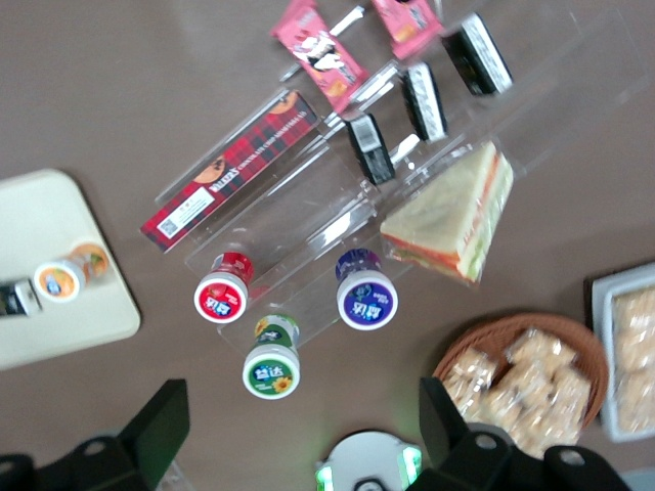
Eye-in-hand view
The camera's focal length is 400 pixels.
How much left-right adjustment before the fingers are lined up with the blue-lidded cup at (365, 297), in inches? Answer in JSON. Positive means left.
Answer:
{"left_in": -1.5}
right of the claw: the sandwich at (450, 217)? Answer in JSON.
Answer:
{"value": true}
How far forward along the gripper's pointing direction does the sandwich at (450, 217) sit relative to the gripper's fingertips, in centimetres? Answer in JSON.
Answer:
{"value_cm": 19.7}
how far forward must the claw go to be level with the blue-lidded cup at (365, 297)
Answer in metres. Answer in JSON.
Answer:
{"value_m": 0.201}
